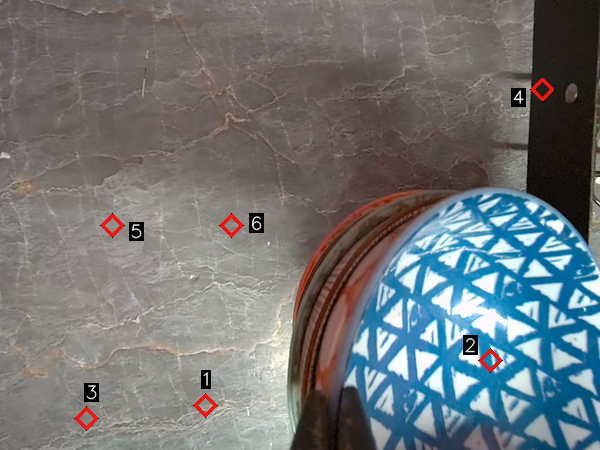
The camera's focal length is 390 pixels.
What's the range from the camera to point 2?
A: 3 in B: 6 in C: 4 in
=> B
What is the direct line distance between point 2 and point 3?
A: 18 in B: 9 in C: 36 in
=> B
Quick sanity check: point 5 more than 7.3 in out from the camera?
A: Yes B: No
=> A
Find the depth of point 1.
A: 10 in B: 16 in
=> A
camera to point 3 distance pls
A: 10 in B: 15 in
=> A
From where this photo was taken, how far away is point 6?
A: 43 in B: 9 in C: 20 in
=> B
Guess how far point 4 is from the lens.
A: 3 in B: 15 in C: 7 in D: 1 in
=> C
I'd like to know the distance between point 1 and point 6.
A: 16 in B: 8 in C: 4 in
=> C
